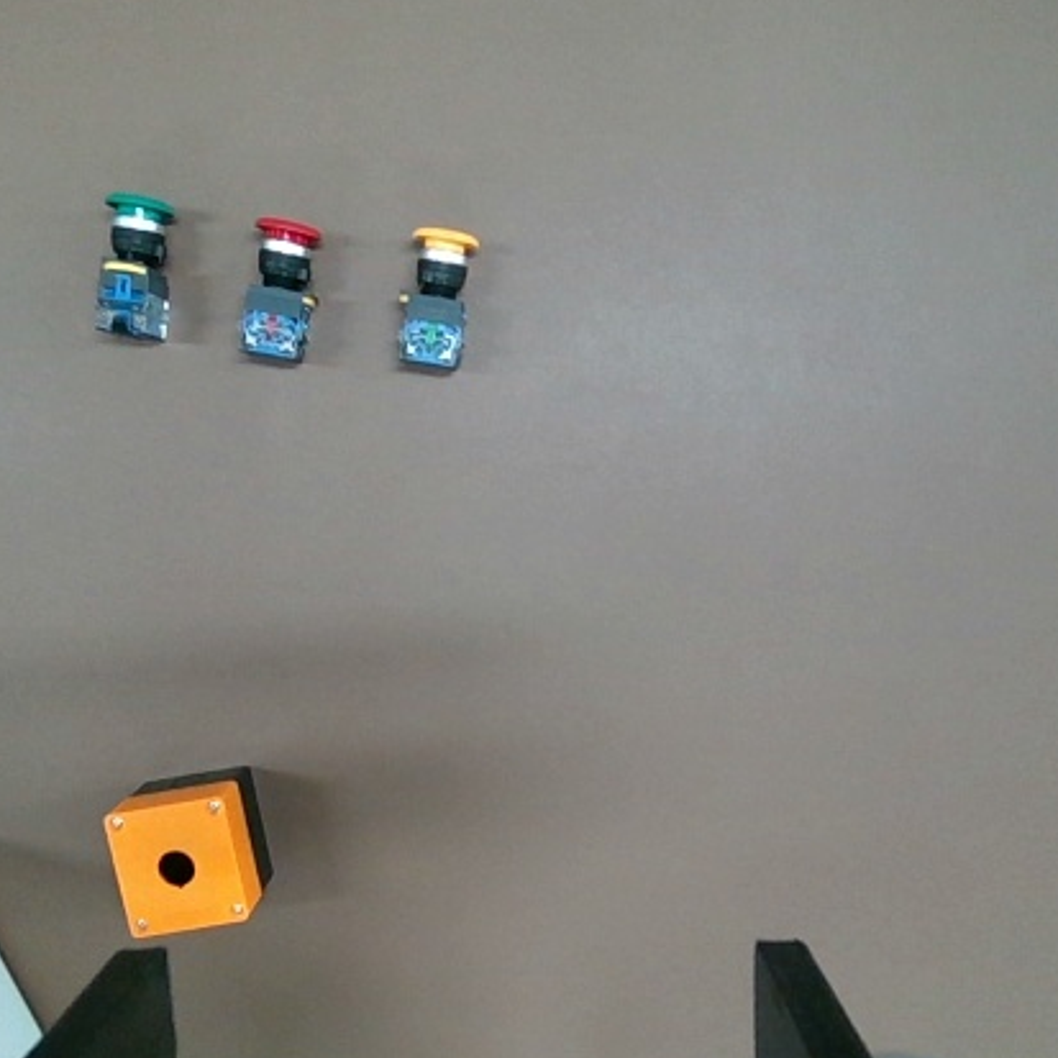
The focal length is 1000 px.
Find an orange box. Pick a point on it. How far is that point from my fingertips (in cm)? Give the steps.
Where the fingertips would meet: pixel (463, 961), depth ≈ 16.4 cm
Orange box: pixel (183, 838), depth ≈ 58.1 cm
Forward = object depth - fingertip depth = 58.1 - 16.4 = 41.7 cm
Right of the fingertips ≈ -19.2 cm
Down from the fingertips ≈ 8.0 cm
Distance = √(forward² + right² + down²) = √(41.7² + (-19.2)² + 8.0²) = 46.6 cm
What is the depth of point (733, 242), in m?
0.598
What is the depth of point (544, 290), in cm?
60.1
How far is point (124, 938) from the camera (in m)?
0.652
